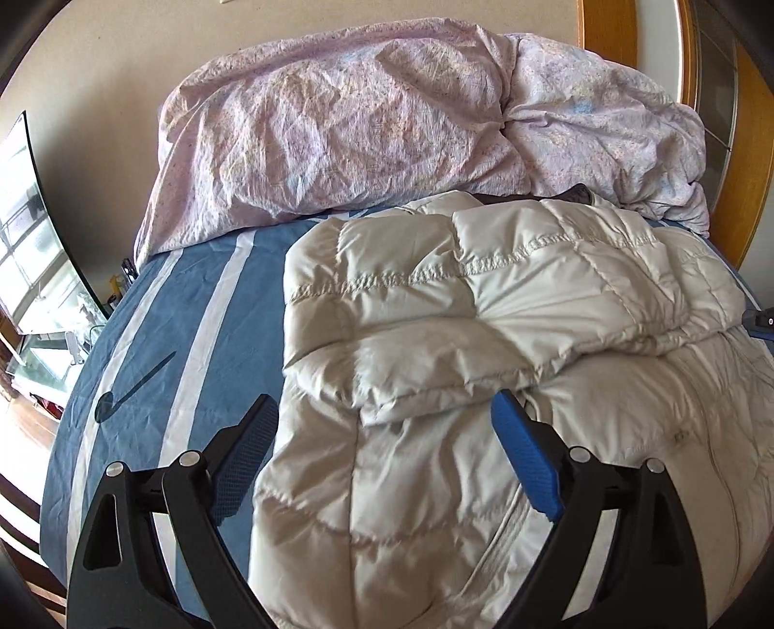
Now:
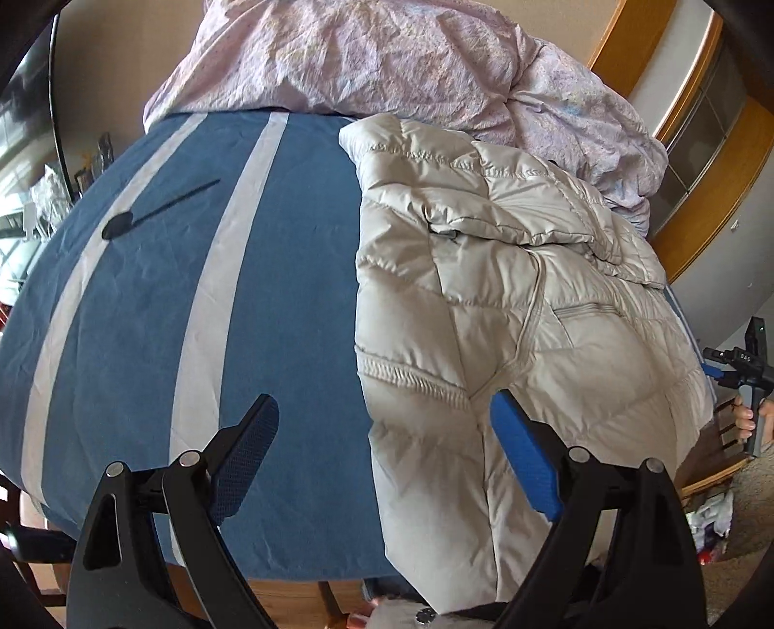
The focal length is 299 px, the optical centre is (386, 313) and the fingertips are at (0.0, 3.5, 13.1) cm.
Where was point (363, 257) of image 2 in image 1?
[262, 483]
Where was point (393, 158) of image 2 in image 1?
[316, 306]
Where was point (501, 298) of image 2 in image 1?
[454, 513]
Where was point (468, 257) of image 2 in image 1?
[397, 467]
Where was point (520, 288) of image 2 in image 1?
[490, 490]
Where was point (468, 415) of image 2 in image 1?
out of view
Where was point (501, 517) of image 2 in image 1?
out of view
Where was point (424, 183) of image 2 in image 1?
[369, 327]
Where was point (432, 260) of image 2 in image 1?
[349, 475]
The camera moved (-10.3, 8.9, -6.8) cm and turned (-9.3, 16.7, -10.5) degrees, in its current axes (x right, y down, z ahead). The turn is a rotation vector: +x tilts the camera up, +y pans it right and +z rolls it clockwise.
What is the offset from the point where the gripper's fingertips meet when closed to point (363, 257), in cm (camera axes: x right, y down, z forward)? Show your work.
Same point in image 1: (262, 483)
Lens distortion: too large to triangulate
Depth by eye ≈ 18.4 cm
Right of the camera = (x - centre x) * depth / focal length = (363 - 386) * 18.4 / 299 = -1.4 cm
Down from the camera = (y - centre y) * depth / focal length = (257 - 313) * 18.4 / 299 = -3.4 cm
From the fingertips = (right, down, depth) - fingertips = (-1.4, -3.4, 18.4) - (0.0, 3.5, 13.1) = (-1.4, -6.9, 5.3) cm
Between the fingers? no
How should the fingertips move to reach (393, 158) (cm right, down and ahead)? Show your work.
Same point in image 1: (316, 306)
Lens distortion: large, but it has little effect on this depth
Without the rotation = (316, 306) rotated by (9.3, -16.7, 10.5) degrees = (220, 229)
Shift in x = 220 - 393 = -173 px
Pixels from centre = 220 - 386 = -166 px
Depth = (focal length * move right - pixels from centre * move ahead) / shift = (299 * (-10.3) - (-166) * (-6.8)) / (-173) = (-3079.7 - 1128.8) / (-173) = -4208.5 / (-173) = 24.3 cm
Right of the camera ≈ 0.6 cm
Down from the camera ≈ -14.0 cm
From the fingertips = (right, down, depth) - fingertips = (0.6, -14.0, 24.3) - (0.0, 3.5, 13.1) = (0.6, -17.5, 11.2) cm
Between the fingers? no
